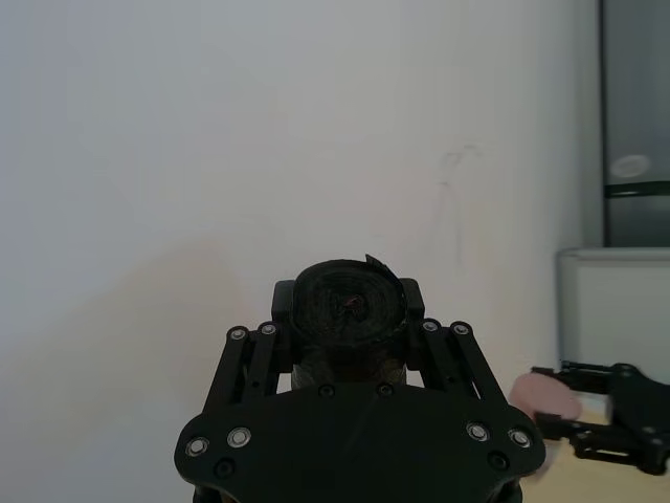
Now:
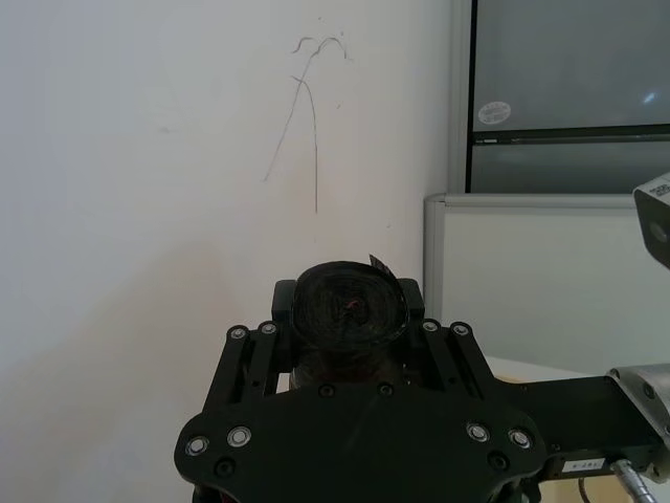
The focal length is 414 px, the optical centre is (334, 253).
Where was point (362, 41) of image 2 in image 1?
[486, 149]
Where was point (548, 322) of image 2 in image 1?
out of view
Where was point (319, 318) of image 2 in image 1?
moved
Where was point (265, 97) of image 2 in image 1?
[420, 215]
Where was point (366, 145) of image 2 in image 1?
[494, 225]
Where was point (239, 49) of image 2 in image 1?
[405, 191]
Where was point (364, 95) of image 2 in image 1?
[490, 188]
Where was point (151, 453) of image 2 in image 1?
hidden
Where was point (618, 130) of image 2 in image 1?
out of view
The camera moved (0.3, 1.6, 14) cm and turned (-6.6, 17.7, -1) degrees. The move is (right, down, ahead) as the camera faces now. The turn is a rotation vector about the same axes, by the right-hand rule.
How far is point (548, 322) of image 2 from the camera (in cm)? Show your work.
Match in image 1: out of view, so can't triangulate
Depth ≈ 71.0 cm
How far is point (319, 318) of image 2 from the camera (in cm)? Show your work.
Match in image 1: it moved, so can't triangulate
Depth ≈ 15.7 cm
